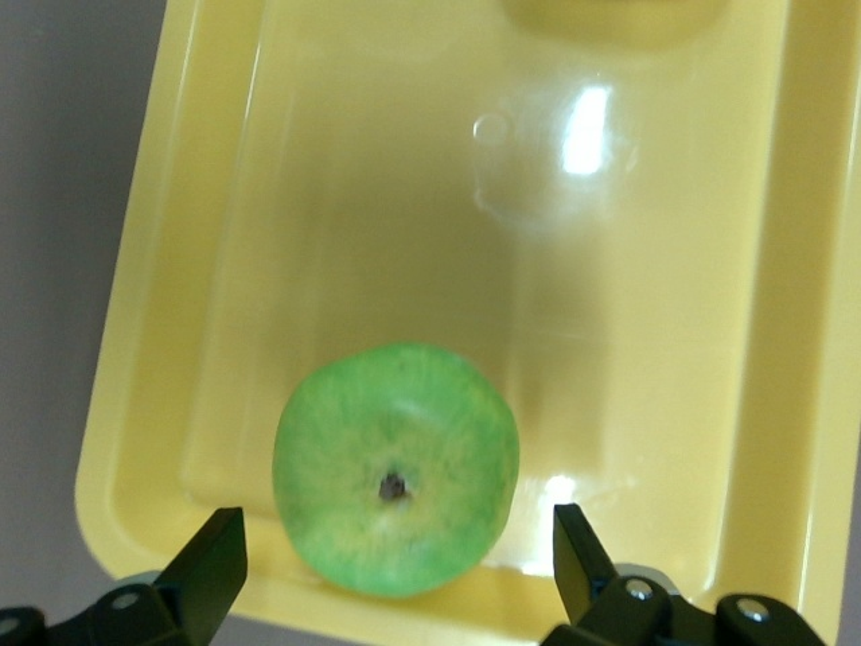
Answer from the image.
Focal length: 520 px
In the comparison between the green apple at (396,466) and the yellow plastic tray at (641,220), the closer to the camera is the green apple.
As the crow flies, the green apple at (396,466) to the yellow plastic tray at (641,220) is 5 inches.
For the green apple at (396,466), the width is 3 inches.
